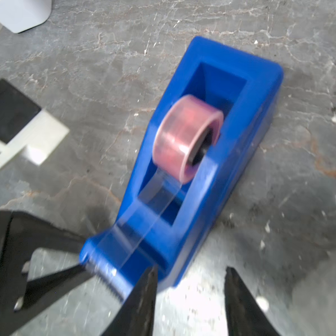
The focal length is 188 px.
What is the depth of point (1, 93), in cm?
11.3
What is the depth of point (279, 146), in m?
0.153
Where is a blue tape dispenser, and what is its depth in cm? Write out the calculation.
Pixel: (204, 162)
Edges: (118, 295), (246, 52)
Apparent size = √((246 − 118)² + (295 − 52)²) = 275 px
Real size ≈ 14.1 cm
Distance = focal length × real size / apparent size = 188 × 14.1 / 275 = 9.6 cm
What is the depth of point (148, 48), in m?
0.207
